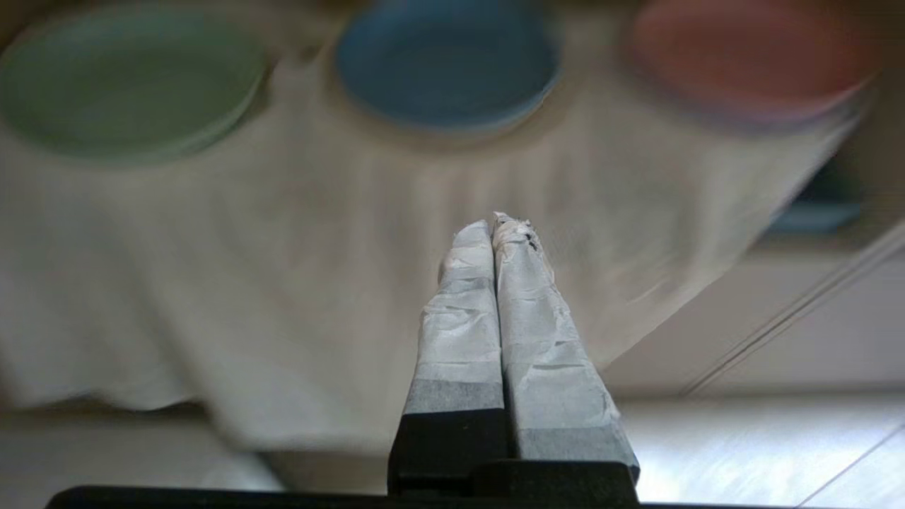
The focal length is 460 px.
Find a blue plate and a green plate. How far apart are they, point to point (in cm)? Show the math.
Blue plate: at (449, 64), depth: about 41.4 cm
Green plate: at (131, 80), depth: about 39.8 cm
Gap across the image: about 28.3 cm
Depth gap = 41.4 - 39.8 = 1.6 cm
Distance = sqrt(gap across the image^2 + depth gap^2) = sqrt(28.3^2 + 1.6^2) = 28.3 cm
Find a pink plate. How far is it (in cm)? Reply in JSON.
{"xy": [749, 64], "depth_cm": 43.0}
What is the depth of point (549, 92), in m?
0.353
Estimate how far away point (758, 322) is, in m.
0.559
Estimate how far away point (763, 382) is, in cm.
68.0
